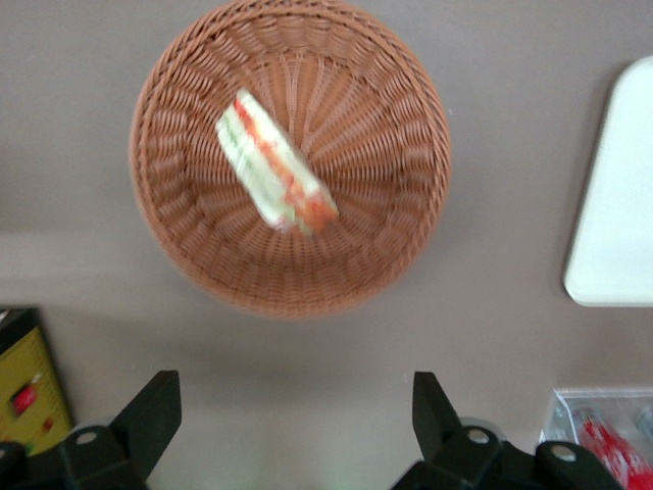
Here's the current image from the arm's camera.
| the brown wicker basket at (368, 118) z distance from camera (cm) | 39 |
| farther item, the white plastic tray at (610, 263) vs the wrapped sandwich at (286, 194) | white plastic tray |
